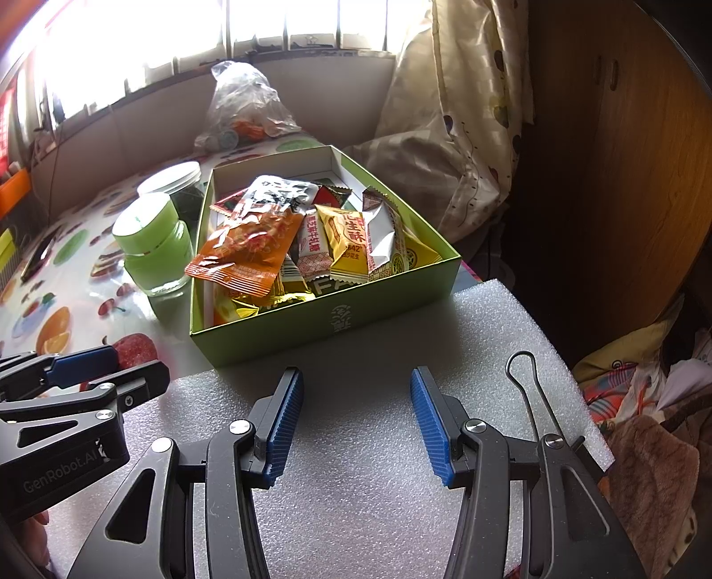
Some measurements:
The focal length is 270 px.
Between pixel (400, 286) and pixel (499, 448), which is further from where the shot was taken?
=> pixel (400, 286)
Find the depth of pixel (281, 160). Answer in centimeters.
=> about 28 cm
Depth-wise, which is further back, pixel (409, 256) or pixel (194, 333)?
=> pixel (409, 256)
Okay, pixel (522, 385) versus pixel (227, 267): which one's closer to the camera?
=> pixel (522, 385)
How far are pixel (227, 267) and pixel (499, 448) from each other, in centimeters?
=> about 16 cm
